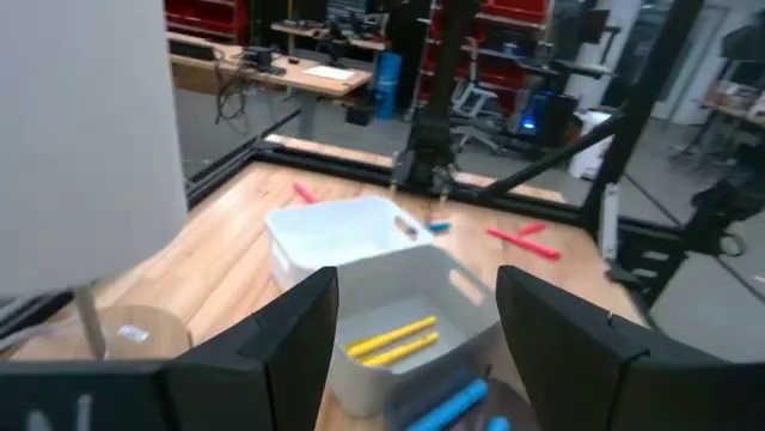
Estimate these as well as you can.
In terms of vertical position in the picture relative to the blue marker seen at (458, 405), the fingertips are further up.
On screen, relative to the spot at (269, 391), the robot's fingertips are higher.
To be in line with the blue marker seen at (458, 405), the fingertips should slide 59 millimeters right.
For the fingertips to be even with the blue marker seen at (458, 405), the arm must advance 192 millimeters.
